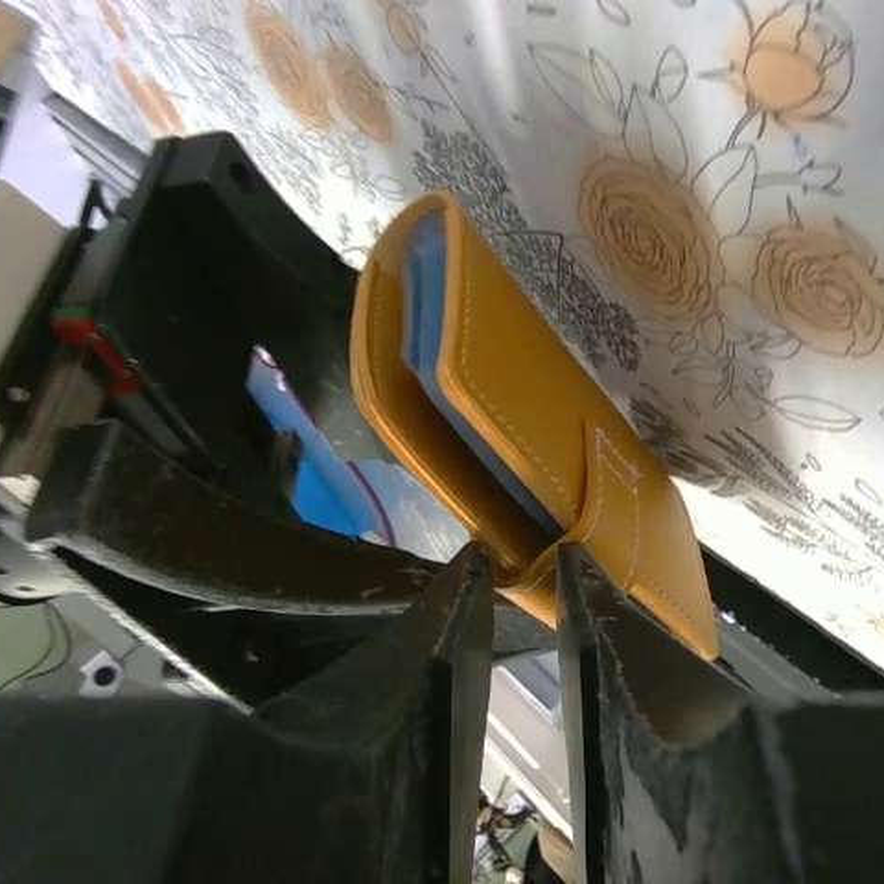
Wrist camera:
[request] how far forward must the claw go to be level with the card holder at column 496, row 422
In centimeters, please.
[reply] 0.9
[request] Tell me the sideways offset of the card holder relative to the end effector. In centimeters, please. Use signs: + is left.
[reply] 0.5
